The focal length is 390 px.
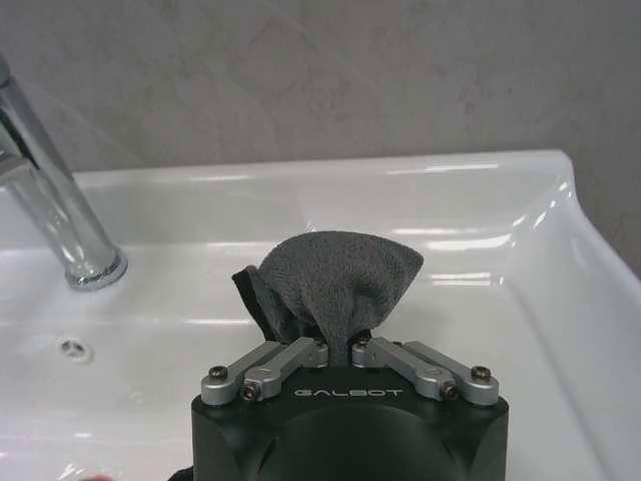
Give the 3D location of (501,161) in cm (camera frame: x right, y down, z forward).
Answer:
(15.6, -6.7, 32.0)

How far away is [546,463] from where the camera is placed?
7.79 inches

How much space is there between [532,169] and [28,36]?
0.41 m

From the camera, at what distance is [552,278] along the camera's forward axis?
27.0 cm

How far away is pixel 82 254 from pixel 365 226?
23.5 centimetres

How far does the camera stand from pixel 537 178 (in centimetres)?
30.8

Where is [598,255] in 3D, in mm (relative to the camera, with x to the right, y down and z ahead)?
(190, 8, 254)

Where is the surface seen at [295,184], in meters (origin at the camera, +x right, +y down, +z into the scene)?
(-0.015, -0.049, 0.333)

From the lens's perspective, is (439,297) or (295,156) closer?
(439,297)

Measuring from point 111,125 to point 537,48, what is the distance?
0.34m

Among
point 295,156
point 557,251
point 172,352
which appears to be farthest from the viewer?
point 295,156

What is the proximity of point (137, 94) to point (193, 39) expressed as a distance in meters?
0.07

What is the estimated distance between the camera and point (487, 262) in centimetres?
31.1

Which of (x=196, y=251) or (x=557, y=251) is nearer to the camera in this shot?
(x=557, y=251)

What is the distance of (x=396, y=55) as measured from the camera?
287mm

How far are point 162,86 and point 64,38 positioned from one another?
0.08m

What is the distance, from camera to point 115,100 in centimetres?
32.0

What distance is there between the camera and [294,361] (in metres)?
0.14

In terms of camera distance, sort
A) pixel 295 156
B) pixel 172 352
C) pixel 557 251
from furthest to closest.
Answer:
1. pixel 295 156
2. pixel 172 352
3. pixel 557 251

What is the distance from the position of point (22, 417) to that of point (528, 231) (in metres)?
0.46

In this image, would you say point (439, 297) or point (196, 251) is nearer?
point (439, 297)

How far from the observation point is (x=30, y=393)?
1.100 ft

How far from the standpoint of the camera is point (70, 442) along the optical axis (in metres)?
0.34
